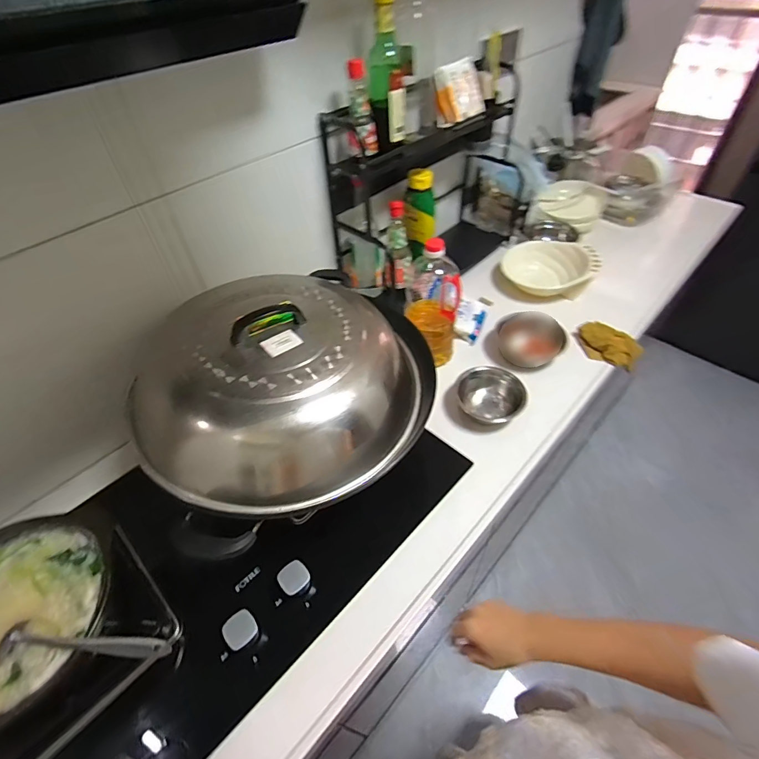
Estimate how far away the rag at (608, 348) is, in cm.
90.1
